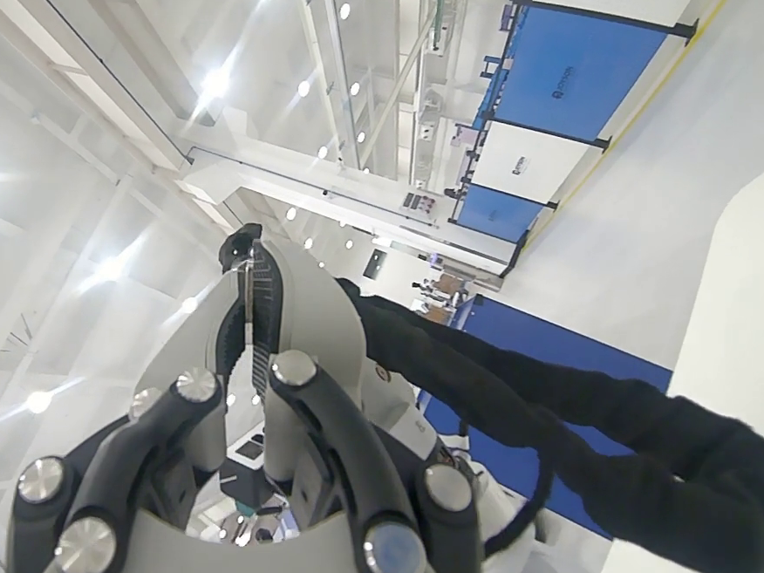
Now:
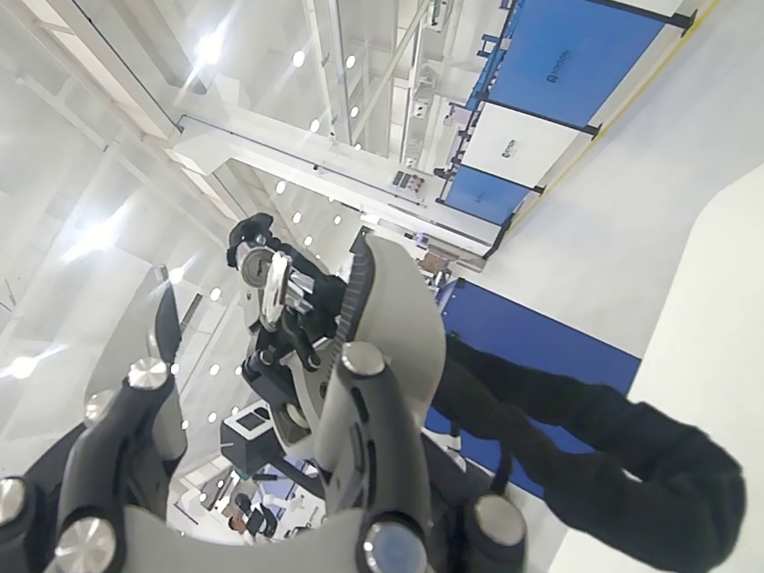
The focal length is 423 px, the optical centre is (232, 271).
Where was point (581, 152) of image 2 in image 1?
[592, 166]
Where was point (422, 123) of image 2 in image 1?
[429, 145]
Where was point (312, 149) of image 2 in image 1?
[321, 175]
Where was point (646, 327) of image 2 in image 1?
[675, 337]
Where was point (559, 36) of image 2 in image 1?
[562, 53]
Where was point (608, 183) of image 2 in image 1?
[623, 195]
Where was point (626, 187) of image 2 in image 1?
[642, 198]
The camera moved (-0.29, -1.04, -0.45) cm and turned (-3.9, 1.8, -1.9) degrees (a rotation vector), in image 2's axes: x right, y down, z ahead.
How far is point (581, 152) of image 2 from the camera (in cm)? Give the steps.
In image 1: (592, 166)
Lens distortion: too large to triangulate
Depth ≈ 376.2 cm
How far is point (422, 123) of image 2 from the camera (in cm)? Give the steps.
In image 1: (429, 145)
Lens distortion: small
Without the rotation = (429, 145) rotated by (3.9, -1.8, 1.9) degrees = (422, 122)
Parallax in y = 122 - 123 = -1 px, too small to triangulate
Depth ≈ 638.0 cm
